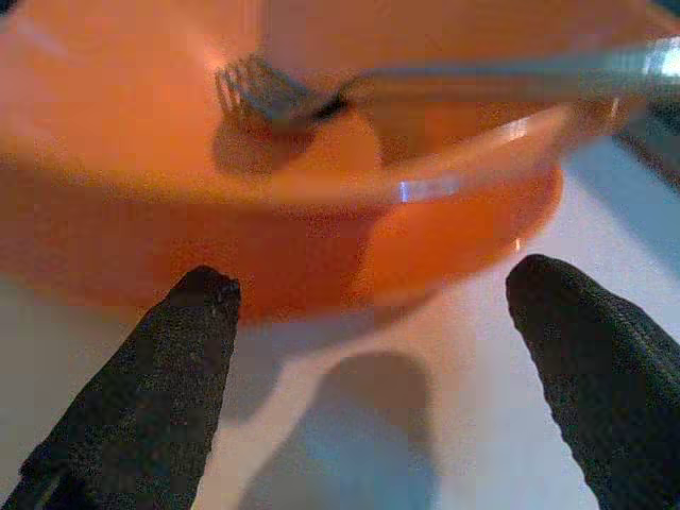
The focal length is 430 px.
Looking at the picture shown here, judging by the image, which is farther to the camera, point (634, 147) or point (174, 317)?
point (634, 147)

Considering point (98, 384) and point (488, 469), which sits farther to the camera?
point (488, 469)

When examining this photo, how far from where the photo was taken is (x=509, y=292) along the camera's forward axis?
10.4cm

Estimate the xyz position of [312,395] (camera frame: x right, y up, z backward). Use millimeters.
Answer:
(-9, -38, -116)

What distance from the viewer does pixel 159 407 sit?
0.203 feet

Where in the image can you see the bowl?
[318, 181]

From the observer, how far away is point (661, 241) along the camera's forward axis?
15.3 cm

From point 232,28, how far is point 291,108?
0.143ft

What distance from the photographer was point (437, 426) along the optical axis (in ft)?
0.363

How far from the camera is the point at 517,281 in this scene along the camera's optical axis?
100 mm

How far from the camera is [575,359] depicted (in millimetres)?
77

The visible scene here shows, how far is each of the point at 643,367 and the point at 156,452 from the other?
0.237 ft

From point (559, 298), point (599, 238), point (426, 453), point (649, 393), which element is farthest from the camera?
point (599, 238)

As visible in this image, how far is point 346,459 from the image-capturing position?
0.348 feet

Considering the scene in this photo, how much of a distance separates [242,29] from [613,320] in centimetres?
17.6

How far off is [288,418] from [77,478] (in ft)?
0.216

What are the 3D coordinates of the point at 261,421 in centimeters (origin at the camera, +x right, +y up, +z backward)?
(-2.2, -4.3, -11.1)

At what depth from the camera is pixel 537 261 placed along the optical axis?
0.094 meters
